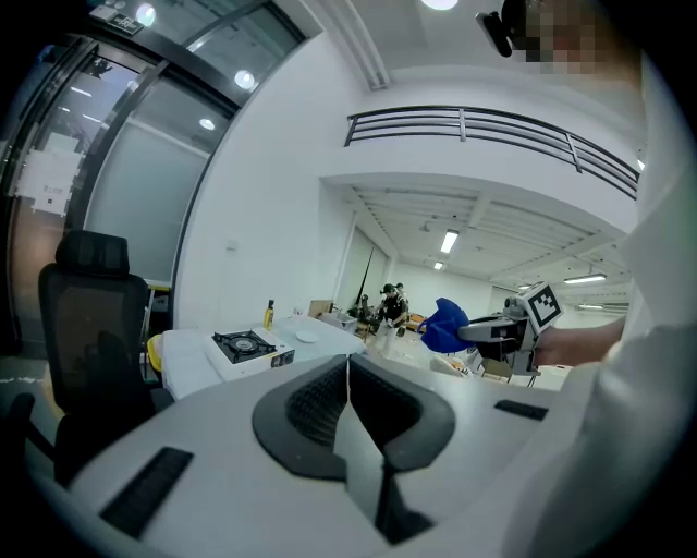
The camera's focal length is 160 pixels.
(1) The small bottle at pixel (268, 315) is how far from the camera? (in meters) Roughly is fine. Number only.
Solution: 1.0
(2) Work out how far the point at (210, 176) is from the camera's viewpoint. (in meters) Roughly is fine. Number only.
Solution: 1.0
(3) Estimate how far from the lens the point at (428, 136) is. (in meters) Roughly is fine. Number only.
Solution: 1.5
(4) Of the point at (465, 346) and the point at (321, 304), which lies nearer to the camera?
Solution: point at (465, 346)
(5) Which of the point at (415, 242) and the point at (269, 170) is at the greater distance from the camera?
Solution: point at (415, 242)
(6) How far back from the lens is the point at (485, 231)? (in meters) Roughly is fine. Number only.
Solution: 2.2
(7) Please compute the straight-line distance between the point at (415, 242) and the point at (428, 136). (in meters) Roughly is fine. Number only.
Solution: 3.2
